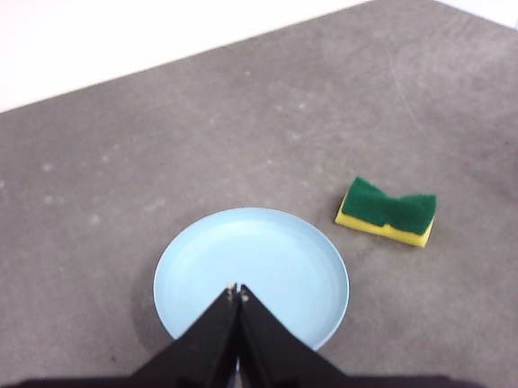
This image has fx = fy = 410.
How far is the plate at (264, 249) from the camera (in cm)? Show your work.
True span ≈ 20.3 cm
Edges: (156, 268), (348, 283)
Span in pixels = √((348 − 156)² + (283 − 268)²) = 193 px
Distance = focal length × true span ÷ span in pixels = 410 × 20.3 ÷ 193 = 43.1 cm
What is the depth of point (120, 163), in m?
0.61
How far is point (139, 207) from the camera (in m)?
0.54
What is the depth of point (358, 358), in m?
0.39
